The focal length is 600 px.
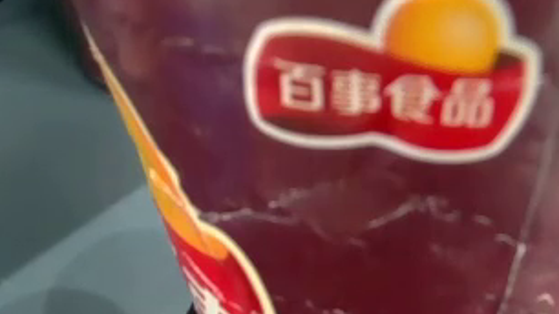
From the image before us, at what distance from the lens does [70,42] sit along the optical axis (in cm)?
36.8

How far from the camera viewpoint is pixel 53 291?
0.26 m

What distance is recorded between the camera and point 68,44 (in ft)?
1.20

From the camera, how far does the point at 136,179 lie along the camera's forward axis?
12.09 inches

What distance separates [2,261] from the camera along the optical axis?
26.3 centimetres

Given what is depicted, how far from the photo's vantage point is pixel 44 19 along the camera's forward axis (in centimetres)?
37.8

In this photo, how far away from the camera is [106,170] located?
309 millimetres
